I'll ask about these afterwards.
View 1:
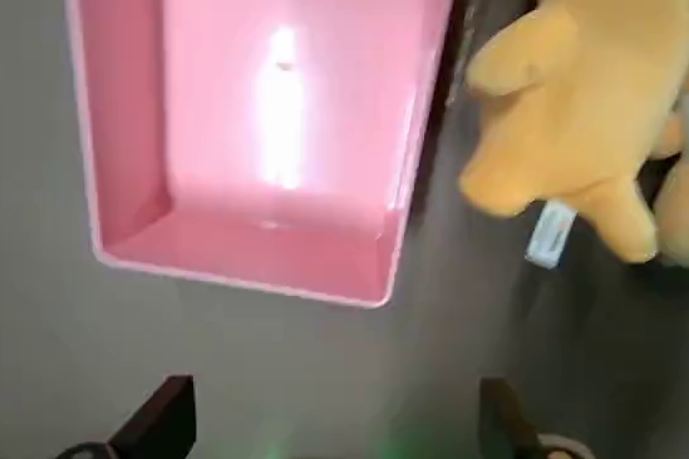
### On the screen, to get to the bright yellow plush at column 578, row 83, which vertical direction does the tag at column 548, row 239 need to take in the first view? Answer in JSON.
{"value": "up"}

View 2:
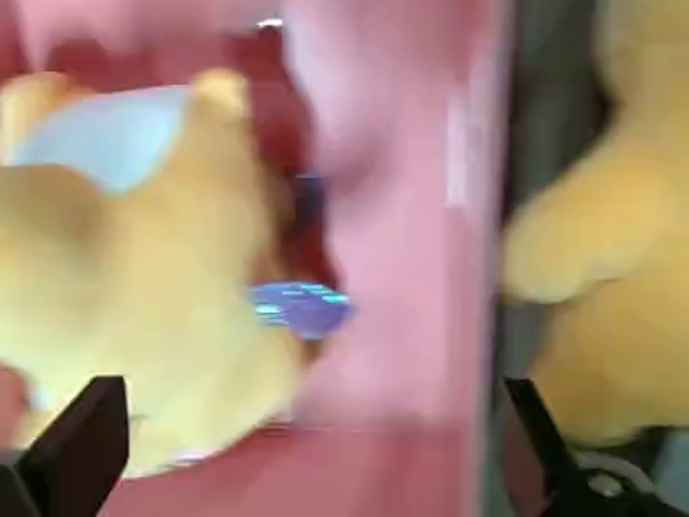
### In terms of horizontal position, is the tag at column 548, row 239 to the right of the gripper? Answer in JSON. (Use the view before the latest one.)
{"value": true}

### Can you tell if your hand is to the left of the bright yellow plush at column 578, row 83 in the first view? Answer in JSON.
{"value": true}

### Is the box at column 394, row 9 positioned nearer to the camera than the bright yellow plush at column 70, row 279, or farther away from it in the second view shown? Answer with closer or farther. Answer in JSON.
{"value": "farther"}

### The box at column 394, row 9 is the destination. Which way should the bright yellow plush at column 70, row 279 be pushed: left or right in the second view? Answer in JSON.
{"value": "right"}

